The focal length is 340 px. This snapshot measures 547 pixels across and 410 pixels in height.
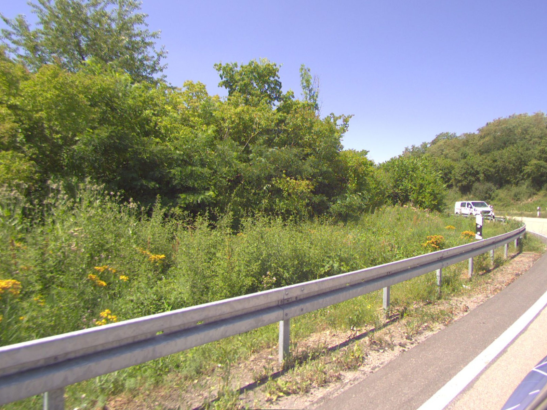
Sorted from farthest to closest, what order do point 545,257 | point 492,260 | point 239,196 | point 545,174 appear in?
point 545,174
point 239,196
point 545,257
point 492,260

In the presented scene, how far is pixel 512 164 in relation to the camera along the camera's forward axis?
6611 cm

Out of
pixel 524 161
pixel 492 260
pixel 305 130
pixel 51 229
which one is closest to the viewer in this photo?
pixel 51 229

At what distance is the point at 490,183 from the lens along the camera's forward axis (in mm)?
70237

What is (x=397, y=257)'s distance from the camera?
8.47 metres

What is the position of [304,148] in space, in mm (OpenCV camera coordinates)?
(1604, -2804, 17597)

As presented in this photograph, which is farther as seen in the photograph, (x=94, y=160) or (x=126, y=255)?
(x=94, y=160)

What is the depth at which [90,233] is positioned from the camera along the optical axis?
199 inches

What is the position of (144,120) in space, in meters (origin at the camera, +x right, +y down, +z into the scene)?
(-4.11, -2.61, 10.78)

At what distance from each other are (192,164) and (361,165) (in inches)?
536

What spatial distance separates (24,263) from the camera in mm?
4200

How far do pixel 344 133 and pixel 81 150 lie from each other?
451 inches

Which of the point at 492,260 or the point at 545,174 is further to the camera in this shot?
the point at 545,174

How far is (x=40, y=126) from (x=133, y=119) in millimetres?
2456

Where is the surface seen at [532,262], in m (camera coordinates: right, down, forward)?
(6.82, 1.47, 9.04)

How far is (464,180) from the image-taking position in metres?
77.7

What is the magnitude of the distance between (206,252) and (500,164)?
7908cm

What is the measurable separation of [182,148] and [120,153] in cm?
196

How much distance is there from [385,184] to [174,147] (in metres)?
19.0

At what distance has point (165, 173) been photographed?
33.6 feet

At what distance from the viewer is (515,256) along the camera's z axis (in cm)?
1046

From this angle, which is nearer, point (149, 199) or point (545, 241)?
point (149, 199)

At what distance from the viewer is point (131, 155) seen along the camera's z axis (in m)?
9.84
